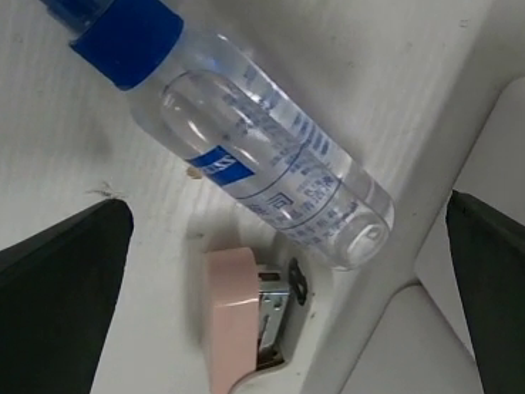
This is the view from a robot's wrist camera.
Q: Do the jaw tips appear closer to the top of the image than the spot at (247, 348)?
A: Yes
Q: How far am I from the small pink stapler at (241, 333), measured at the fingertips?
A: Around 2.2 inches
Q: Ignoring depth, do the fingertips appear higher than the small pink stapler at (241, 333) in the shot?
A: Yes
